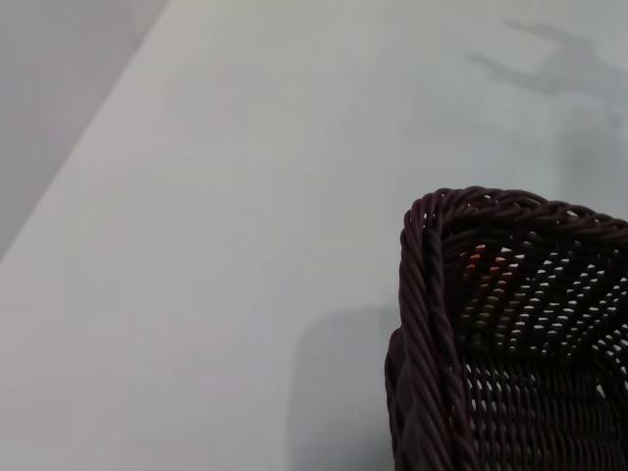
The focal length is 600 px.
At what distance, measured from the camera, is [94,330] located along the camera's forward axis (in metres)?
0.425

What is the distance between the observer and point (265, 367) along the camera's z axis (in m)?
0.424

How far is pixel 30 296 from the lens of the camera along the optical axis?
434 millimetres

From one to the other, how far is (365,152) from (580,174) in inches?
7.78

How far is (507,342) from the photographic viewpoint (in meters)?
0.397

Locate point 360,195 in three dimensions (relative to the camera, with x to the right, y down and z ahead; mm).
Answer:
(45, -36, 510)

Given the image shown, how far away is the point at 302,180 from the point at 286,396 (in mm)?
187

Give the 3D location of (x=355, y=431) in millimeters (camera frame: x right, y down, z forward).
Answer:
(33, 132, 408)

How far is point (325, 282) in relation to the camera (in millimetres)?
464

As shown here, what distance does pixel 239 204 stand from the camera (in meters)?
0.492

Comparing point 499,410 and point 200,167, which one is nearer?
point 499,410

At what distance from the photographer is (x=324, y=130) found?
542 millimetres

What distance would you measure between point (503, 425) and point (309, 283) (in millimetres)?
170

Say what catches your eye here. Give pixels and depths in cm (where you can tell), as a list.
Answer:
- table [195,246]: 46.7 cm
- basket [432,324]

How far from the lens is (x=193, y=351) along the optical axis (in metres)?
0.424

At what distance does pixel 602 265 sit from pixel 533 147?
0.232 m

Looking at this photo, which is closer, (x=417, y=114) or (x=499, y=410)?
(x=499, y=410)
